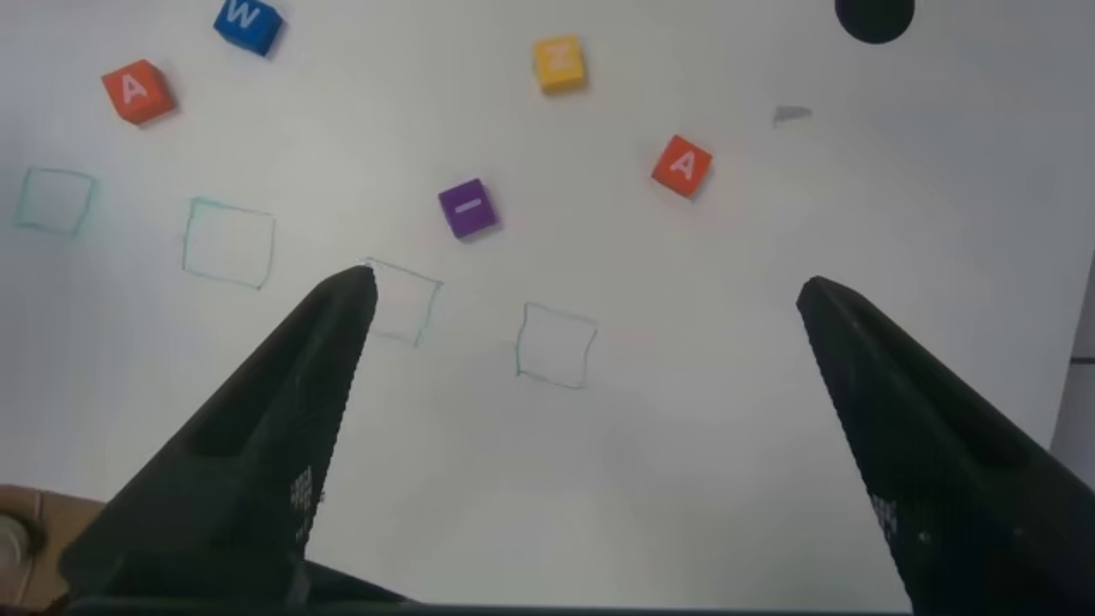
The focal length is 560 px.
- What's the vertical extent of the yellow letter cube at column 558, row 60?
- approximately 0.016 m
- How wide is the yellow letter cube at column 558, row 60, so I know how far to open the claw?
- approximately 0.032 m
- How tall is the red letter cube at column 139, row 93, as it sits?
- approximately 0.017 m
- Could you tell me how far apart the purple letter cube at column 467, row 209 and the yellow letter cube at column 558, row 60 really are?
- approximately 0.117 m
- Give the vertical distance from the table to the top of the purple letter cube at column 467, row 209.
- approximately 0.016 m
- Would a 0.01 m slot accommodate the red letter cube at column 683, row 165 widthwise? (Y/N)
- N
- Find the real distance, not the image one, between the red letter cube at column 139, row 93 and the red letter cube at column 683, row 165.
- approximately 0.357 m
